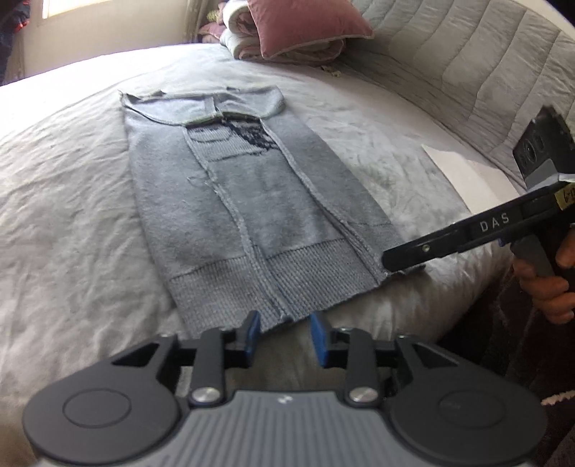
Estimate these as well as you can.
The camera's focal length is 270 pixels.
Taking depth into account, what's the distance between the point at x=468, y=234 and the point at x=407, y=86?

Roughly 89.9 cm.

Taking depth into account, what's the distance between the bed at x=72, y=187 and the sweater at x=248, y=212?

Roughly 21.0 cm.

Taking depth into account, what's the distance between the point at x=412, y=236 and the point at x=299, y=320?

Roughly 17.6 cm.

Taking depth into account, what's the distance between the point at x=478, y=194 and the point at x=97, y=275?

Roughly 56.4 cm.

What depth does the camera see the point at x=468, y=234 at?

Roughly 13.4 cm.

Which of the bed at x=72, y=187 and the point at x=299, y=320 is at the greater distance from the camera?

The bed at x=72, y=187.

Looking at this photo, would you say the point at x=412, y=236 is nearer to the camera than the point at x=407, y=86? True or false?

True.

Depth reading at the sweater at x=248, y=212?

Roughly 24.0 cm.

